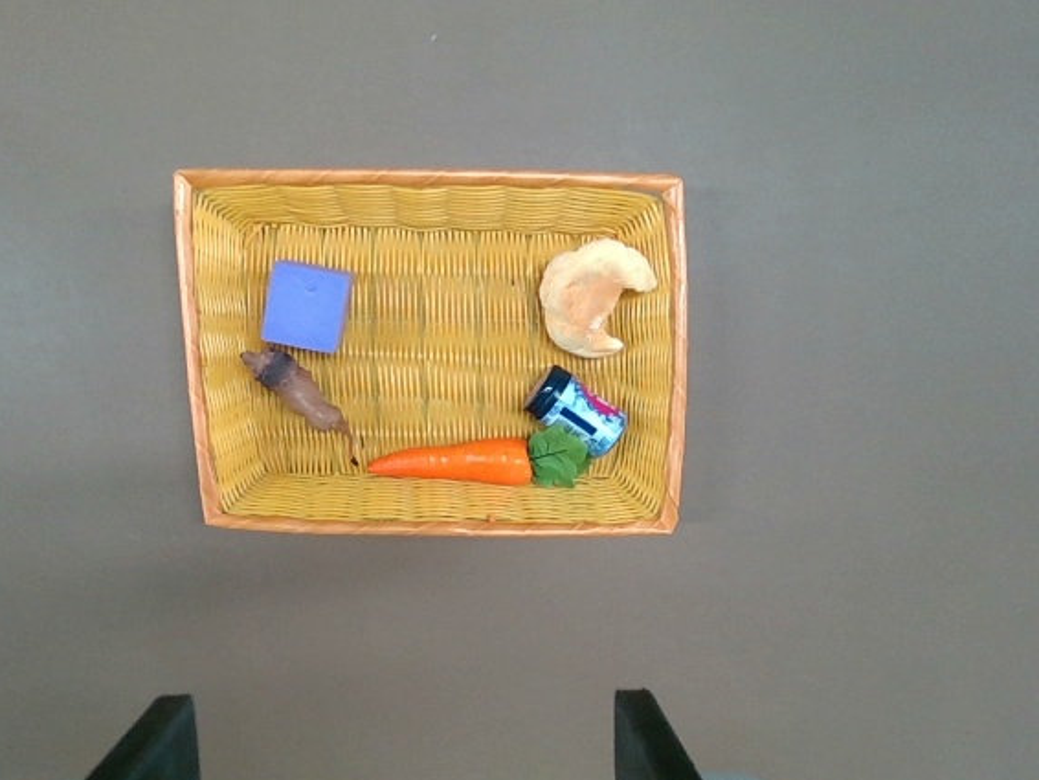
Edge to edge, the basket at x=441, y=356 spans 40 cm.
